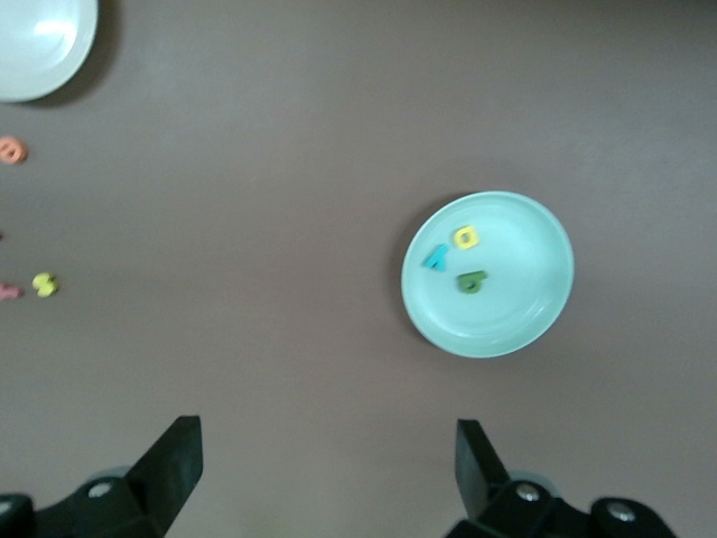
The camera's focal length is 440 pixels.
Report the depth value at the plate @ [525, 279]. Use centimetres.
Depth: 52.4cm.

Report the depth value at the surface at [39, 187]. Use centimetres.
Depth: 49.1cm.

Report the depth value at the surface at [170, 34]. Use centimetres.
Depth: 45.5cm.

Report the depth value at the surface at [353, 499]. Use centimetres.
Depth: 60.4cm.

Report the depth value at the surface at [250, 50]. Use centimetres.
Depth: 46.0cm.

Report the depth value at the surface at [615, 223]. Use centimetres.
Depth: 51.4cm.

